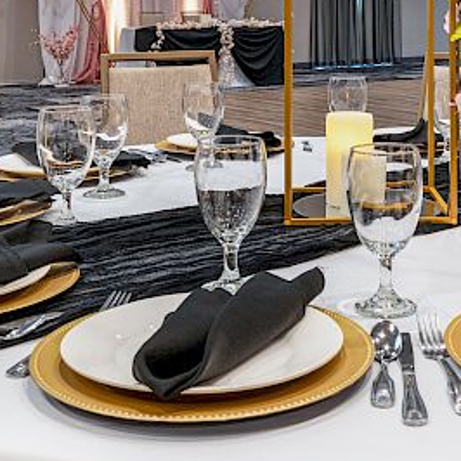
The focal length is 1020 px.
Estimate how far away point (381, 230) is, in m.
1.110
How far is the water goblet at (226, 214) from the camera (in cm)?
118.2
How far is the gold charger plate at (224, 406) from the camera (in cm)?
91.8
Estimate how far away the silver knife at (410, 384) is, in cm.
94.1
